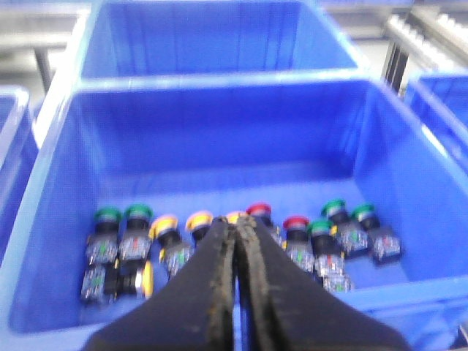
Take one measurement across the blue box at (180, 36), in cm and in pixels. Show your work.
Real size: about 41.8 cm
Opposite edges: (83, 40), (339, 32)
Size in the image = sqrt((339 - 83)^2 + (40 - 32)^2) = 256 px
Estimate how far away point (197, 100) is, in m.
0.486
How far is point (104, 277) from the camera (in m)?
0.407
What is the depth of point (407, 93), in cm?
51.8
